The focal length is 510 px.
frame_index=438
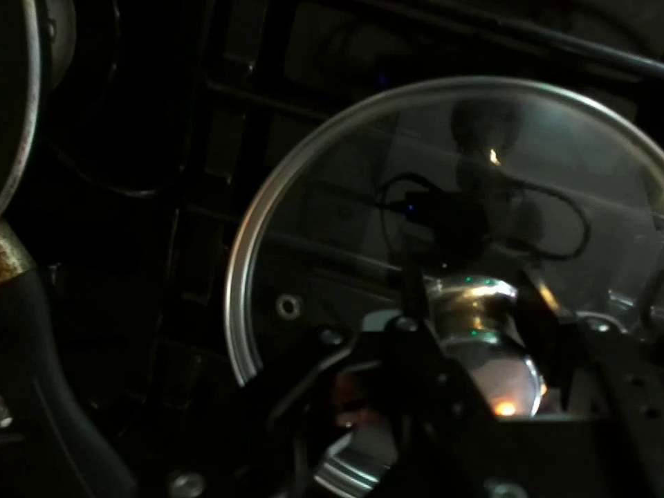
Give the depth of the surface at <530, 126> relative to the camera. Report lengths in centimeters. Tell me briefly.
17.9cm from the camera.

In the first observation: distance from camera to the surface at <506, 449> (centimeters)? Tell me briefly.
Looks like 7.5cm.

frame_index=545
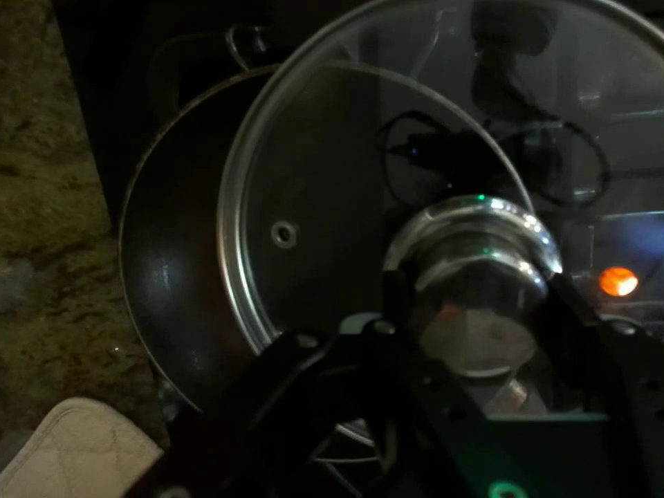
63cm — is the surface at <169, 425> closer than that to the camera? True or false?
True

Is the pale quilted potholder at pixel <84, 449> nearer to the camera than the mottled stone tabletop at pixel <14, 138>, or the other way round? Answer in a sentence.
The mottled stone tabletop is closer to the camera.

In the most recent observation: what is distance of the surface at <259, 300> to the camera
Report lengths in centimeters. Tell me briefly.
Close to 21.9cm.

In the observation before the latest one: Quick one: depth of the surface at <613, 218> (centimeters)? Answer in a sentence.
Its depth is about 18.8cm.

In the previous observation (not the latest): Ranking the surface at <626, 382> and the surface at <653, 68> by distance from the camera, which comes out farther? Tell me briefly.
Probably the surface at <653, 68>.

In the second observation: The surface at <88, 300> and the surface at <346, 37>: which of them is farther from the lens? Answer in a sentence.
My answer is the surface at <88, 300>.

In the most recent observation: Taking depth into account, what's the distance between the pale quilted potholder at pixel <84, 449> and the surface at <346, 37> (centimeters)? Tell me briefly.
approx 39.2cm

